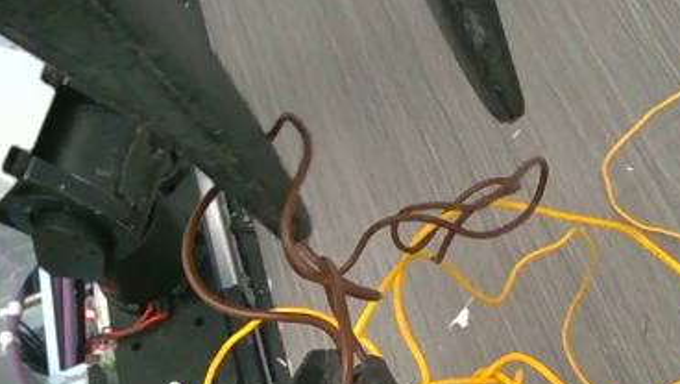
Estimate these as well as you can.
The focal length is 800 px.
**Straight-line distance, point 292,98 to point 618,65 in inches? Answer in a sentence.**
That's roughly 8.2 in.

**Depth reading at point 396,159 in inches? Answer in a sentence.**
That's 19.5 in.

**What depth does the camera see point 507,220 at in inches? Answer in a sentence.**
It's 17.8 in away.

